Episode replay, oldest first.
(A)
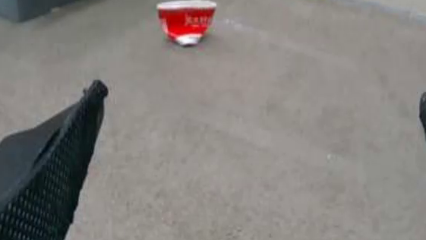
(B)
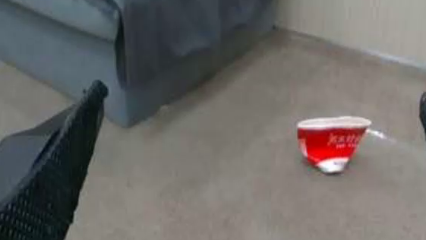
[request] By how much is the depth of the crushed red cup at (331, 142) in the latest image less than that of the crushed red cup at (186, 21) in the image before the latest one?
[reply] 21.3 centimetres
